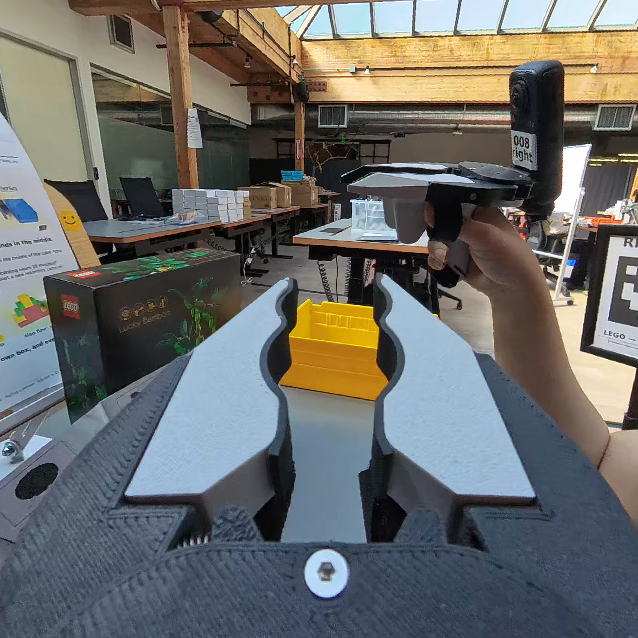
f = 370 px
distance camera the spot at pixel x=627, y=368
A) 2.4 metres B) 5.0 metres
A

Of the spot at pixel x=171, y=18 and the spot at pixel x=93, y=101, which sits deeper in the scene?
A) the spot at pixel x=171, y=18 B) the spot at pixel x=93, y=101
B

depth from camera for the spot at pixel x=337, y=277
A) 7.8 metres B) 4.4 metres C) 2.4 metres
B

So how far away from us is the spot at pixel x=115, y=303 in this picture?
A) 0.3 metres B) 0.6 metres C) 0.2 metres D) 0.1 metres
A

